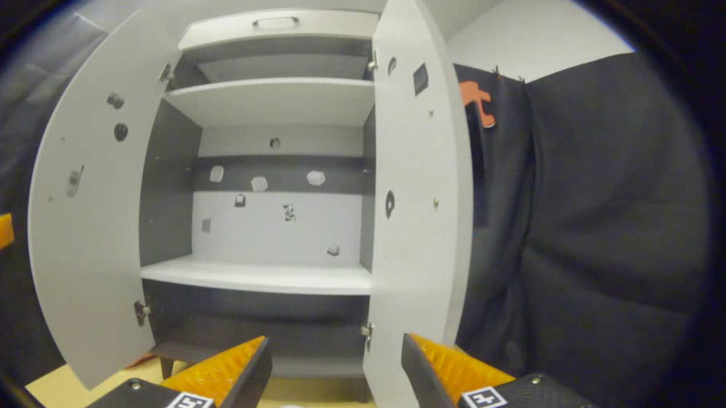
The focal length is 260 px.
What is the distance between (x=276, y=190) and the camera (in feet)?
2.21

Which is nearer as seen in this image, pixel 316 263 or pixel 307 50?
pixel 307 50

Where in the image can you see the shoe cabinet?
(268,276)

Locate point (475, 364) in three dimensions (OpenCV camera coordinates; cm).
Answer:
(6.0, 8.7, 9.3)

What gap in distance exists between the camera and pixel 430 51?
0.22 metres

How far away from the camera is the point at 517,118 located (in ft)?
3.13

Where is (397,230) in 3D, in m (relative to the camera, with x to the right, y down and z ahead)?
(0.044, 0.037, 0.310)

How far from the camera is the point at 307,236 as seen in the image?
2.220ft

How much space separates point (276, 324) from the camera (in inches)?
22.16

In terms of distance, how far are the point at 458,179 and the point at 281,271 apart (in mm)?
470

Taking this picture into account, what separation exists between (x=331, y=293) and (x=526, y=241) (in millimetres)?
941

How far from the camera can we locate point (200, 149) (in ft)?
2.10

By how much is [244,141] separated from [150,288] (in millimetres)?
521

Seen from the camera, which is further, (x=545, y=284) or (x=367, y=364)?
(x=545, y=284)

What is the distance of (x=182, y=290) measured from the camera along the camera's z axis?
0.51m

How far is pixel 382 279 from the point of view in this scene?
35.1 centimetres

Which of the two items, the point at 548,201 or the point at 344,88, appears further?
the point at 548,201

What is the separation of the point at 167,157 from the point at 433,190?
592 mm
